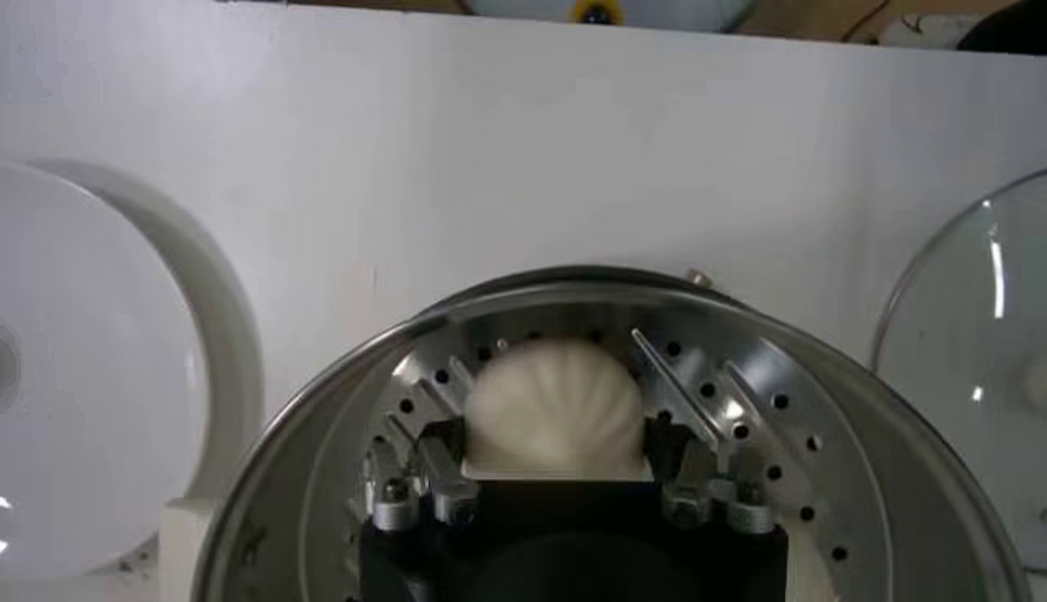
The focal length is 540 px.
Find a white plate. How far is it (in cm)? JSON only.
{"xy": [103, 370], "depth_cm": 41.7}
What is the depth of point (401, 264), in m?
0.396
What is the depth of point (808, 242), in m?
0.376
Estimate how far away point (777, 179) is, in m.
0.372
